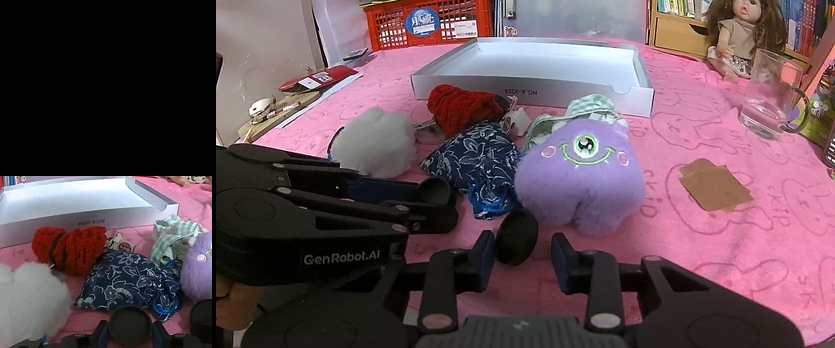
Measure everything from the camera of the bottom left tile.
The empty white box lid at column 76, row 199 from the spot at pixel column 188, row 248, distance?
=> approx. 290 mm
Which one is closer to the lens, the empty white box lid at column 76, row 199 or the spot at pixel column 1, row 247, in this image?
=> the spot at pixel column 1, row 247
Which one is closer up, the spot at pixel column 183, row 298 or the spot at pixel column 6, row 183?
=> the spot at pixel column 183, row 298
